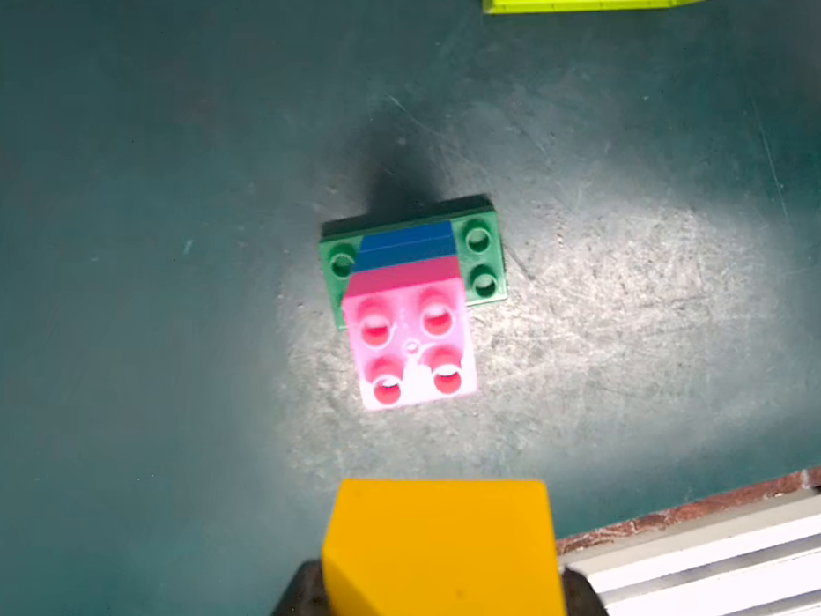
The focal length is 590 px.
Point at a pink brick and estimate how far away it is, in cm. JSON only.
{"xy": [405, 305], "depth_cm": 19.0}
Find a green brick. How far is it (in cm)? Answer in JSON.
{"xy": [476, 225], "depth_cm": 20.3}
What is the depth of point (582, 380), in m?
0.233
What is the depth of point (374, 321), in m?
0.193
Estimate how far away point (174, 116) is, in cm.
20.1
